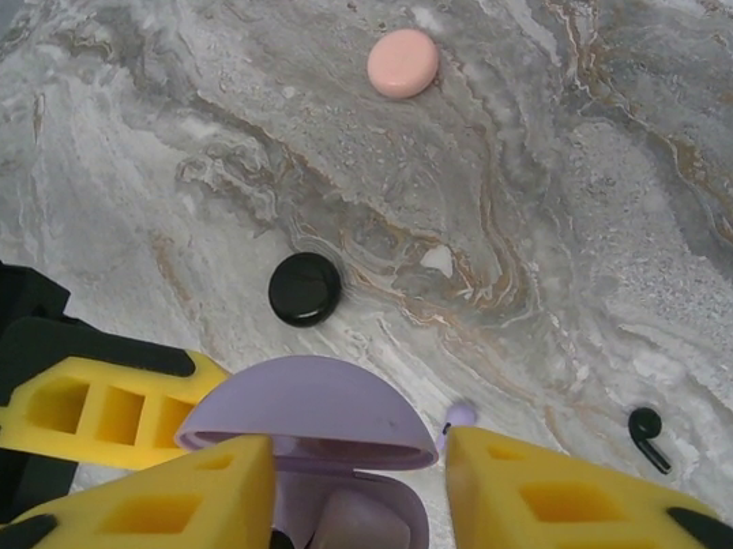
Operator: Would it be accurate to say the pink disc at x=402, y=64 is farther from the camera than the raised lid?
[A] no
[B] yes
Robot: [B] yes
Operator: Shifting my gaze from the black earbud at x=646, y=435 to the pale earbud at x=360, y=534 in this shot, do my eyes move right or left?
[A] left
[B] right
Robot: [A] left
Operator: Taking x as the pixel column, increasing rightward, which object would argmax over x return: the lavender earbud at x=461, y=413 or the black earbud at x=646, y=435?
[A] the black earbud
[B] the lavender earbud
Robot: [A] the black earbud
Operator: Going left to right through the image, is the raised lid the first of the raised lid and the lavender earbud at x=461, y=413 you would count?
[A] no
[B] yes
Robot: [B] yes
